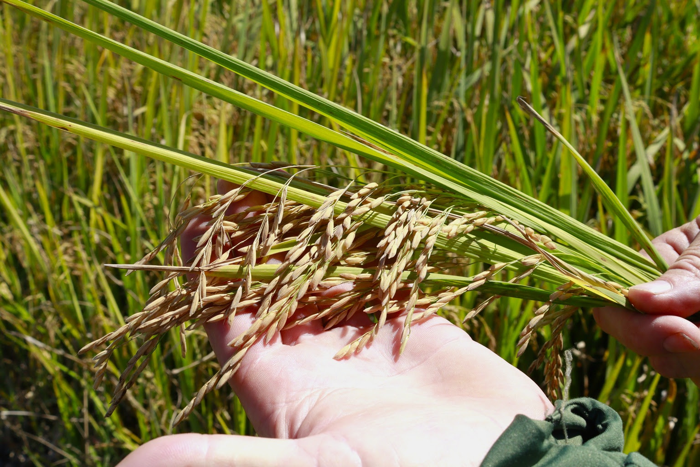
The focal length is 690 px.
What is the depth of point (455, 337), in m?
0.293
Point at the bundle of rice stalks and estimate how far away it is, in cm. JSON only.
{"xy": [324, 265], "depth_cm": 26.2}
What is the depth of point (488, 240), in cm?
28.8
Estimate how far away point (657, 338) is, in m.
0.286
